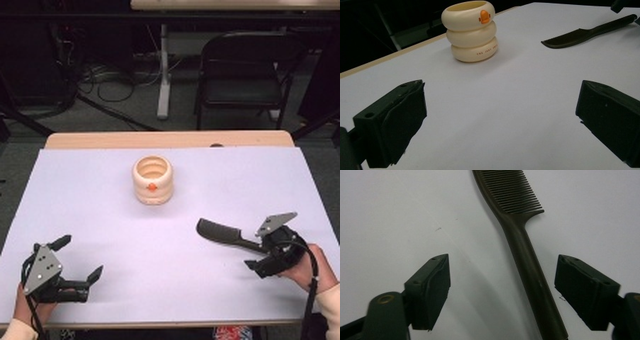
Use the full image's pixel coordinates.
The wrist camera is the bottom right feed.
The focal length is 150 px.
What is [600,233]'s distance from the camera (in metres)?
0.154

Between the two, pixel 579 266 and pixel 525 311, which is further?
pixel 525 311

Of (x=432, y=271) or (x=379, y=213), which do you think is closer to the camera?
(x=432, y=271)

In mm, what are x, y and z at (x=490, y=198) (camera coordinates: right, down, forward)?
(1, -53, 146)

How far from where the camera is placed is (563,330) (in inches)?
4.66

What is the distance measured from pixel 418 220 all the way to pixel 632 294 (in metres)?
0.156

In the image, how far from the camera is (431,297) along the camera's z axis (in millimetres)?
69

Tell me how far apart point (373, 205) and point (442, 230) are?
6.9cm

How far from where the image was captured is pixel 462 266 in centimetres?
13.6

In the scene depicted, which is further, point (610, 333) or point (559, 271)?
point (610, 333)

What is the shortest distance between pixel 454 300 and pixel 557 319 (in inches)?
3.30

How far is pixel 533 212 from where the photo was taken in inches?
5.73

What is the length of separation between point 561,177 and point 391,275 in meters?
0.193

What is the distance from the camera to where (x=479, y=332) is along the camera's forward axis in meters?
0.124

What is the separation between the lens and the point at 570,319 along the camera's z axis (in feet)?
0.434

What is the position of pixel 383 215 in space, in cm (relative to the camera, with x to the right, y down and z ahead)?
(-9.8, -3.6, 14.1)

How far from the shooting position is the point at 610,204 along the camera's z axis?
164mm
